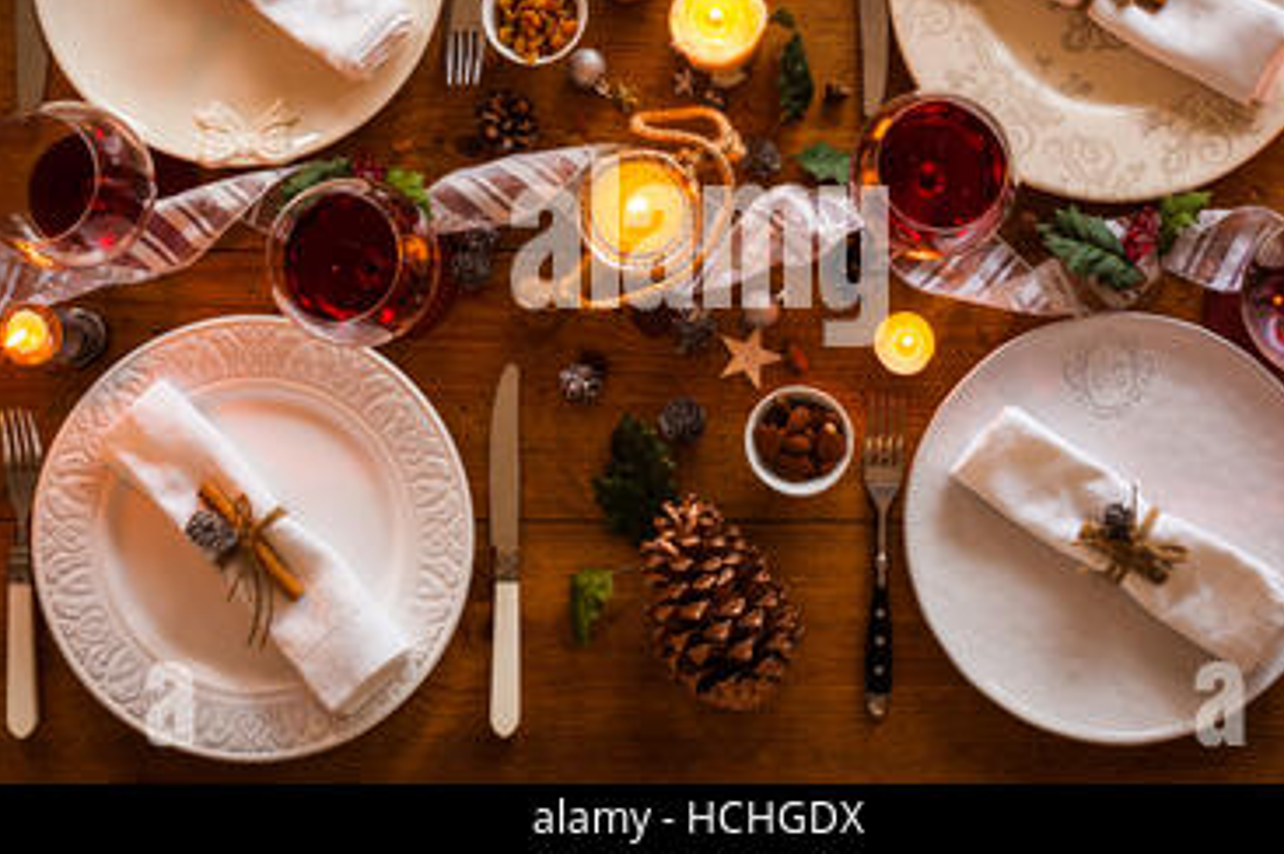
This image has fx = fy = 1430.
Query: Quick check: the white plate located at (x=323, y=484) wider than 7 in?
Result: yes
Query: Is the pine cone located at (x=718, y=610) more than 4 in in width?
Result: no
Query: Going by actual dimensions, which is the bigger object here, the knife located at (x=505, y=554) or the pine cone located at (x=718, y=610)? Tell me briefly.
Result: The knife is the bigger object.
Query: Let me know the length of the fork located at (x=22, y=572). Report lengths in inches. Tell me briefly.
Result: About 7.9 in.
Query: distance the folded white napkin located at (x=1170, y=33) and the fork located at (x=22, y=572)
Report lengths in inches. Tell me briefly.
Result: Straight line: 30.1 in.
